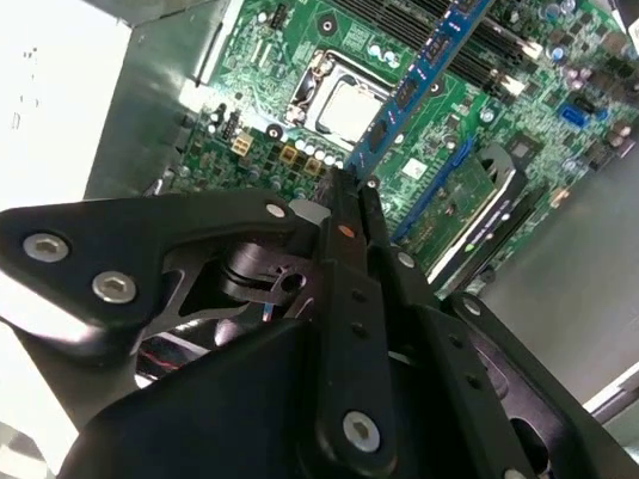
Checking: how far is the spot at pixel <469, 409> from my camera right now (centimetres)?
Looks like 7.9 centimetres.
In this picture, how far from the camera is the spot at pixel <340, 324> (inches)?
The depth is 3.3 inches.
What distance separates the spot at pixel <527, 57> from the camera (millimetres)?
Roughly 264 millimetres from the viewpoint.
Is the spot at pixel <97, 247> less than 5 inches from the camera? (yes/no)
yes
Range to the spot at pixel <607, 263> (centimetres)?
I'd say 27.1 centimetres.
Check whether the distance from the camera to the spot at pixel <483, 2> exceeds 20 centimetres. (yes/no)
no
